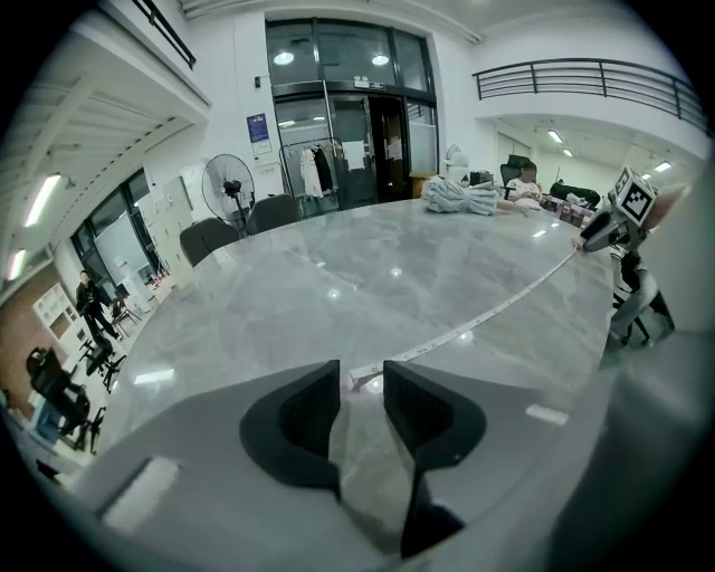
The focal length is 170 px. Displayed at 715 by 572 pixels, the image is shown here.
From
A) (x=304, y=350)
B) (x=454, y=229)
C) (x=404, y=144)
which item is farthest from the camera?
(x=404, y=144)

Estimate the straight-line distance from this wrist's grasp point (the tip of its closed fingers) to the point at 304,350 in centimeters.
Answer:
6.0

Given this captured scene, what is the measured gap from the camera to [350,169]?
9.443 ft

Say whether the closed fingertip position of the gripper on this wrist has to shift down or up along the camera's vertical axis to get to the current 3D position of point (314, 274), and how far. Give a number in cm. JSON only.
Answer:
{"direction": "up", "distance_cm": 6.3}

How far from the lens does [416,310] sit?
0.155 metres

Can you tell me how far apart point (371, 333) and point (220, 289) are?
264 mm

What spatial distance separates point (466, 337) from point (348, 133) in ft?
12.041

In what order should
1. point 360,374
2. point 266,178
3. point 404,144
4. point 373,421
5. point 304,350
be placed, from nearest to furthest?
point 373,421 → point 360,374 → point 304,350 → point 266,178 → point 404,144

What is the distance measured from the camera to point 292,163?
7.916 feet

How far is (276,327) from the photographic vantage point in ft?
0.516

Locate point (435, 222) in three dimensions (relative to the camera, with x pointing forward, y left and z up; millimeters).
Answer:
(360, -173, 134)

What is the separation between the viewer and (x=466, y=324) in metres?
0.131

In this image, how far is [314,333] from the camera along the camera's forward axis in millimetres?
147

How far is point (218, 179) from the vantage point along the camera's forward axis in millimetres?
1818

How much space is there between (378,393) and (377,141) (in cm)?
452.6

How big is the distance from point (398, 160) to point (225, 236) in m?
3.753

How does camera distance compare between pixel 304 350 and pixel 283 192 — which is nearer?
pixel 304 350

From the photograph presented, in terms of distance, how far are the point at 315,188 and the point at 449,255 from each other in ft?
8.923

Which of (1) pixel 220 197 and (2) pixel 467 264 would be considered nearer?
(2) pixel 467 264

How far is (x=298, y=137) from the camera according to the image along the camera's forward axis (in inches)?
90.08

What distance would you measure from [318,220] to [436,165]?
14.583 ft

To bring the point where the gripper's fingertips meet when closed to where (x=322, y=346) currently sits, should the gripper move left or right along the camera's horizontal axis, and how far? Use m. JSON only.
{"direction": "left", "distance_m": 0.040}

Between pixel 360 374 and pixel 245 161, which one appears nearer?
pixel 360 374

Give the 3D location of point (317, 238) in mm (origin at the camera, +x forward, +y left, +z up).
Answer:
(362, 94, 94)

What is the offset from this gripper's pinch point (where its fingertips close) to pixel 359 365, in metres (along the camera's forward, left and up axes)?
(0.007, 0.009, -0.010)

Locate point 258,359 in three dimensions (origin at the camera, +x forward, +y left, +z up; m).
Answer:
(0.128, 0.089, -0.069)

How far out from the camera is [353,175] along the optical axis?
2.971 meters
